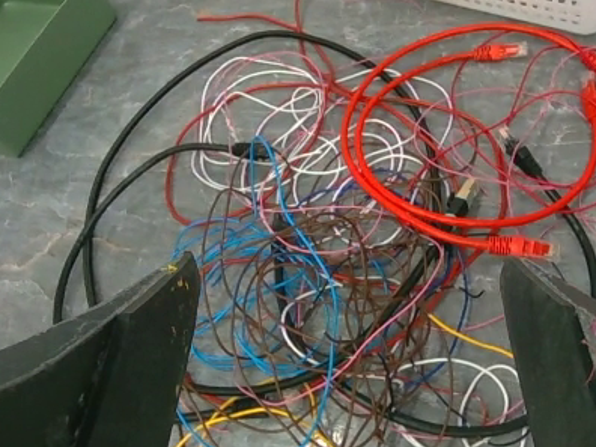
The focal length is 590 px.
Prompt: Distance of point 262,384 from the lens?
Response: 39.2 centimetres or so.

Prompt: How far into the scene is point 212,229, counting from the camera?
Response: Its depth is about 46.9 centimetres.

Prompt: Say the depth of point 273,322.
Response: It's about 41.3 centimetres away.

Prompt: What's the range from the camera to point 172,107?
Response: Depth: 54.9 centimetres.

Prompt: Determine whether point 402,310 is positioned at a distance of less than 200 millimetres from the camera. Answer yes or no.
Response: no

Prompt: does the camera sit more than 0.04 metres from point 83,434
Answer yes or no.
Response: yes

